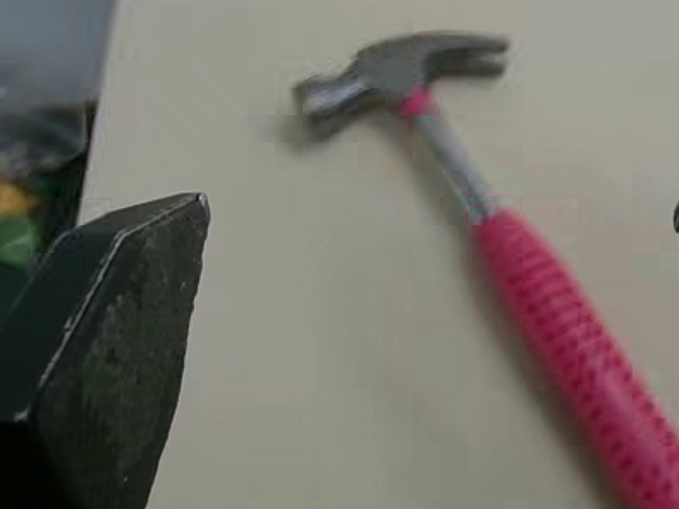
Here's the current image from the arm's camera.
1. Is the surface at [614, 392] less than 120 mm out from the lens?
no
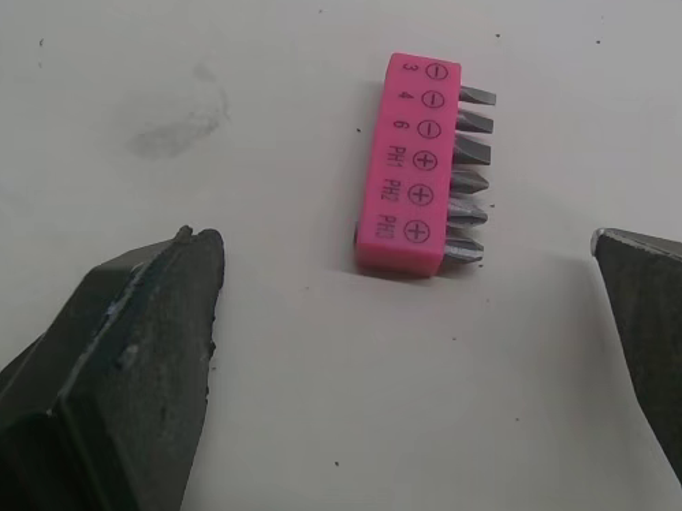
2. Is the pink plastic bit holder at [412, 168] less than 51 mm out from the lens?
no
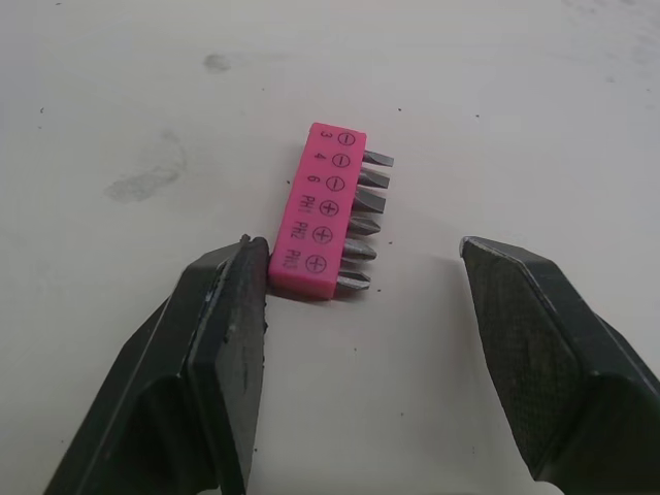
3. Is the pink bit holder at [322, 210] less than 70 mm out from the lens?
no
